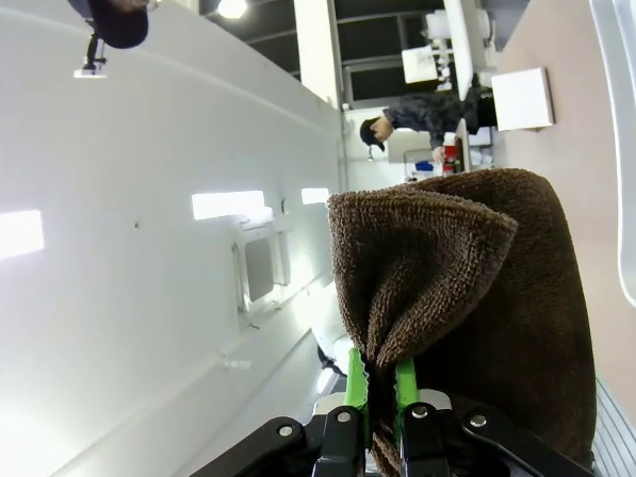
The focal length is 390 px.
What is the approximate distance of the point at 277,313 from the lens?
3.59 m

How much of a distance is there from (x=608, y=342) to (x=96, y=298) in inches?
78.22

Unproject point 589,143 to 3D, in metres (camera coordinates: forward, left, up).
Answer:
(0.428, -0.369, 0.133)

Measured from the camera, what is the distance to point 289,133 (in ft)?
13.57

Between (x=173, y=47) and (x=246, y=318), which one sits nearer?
(x=173, y=47)

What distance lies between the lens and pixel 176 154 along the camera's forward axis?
237.0 centimetres

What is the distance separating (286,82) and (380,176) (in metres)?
2.33

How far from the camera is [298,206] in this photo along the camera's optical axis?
166.95 inches

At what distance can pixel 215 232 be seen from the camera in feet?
9.05

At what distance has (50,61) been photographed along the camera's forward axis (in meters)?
1.43

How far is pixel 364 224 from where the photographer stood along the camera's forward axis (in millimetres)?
128

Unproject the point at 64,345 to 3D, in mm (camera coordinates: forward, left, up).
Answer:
(1484, 1170, -485)

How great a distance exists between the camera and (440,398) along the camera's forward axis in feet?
0.33

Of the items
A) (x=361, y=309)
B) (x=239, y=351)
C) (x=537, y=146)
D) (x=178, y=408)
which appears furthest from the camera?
(x=239, y=351)

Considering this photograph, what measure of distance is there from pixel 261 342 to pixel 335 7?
5.51m

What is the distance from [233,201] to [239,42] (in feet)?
4.98

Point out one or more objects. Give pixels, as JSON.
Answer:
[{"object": "brown terry cloth", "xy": [470, 310]}]
